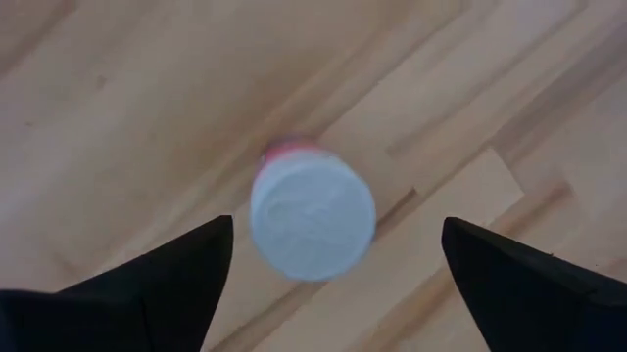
Input: Hey, is the white cap seen at [312, 203] within 1cm of your fingertips right now?
Output: No.
